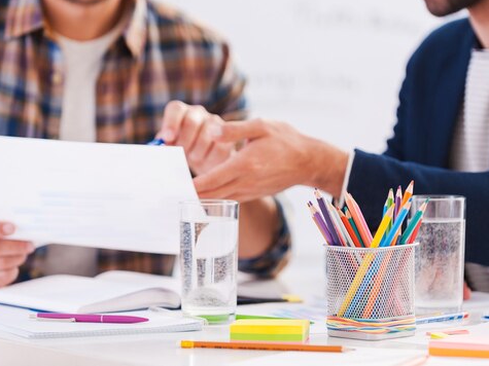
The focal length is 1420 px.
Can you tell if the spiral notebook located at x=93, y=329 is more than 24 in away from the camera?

Yes.

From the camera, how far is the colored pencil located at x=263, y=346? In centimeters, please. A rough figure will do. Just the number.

146

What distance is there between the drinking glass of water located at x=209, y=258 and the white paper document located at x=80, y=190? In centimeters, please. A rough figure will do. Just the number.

25

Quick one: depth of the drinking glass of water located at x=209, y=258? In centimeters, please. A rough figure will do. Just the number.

160

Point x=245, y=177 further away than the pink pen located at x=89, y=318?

Yes.

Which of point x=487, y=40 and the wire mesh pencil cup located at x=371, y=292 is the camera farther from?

point x=487, y=40

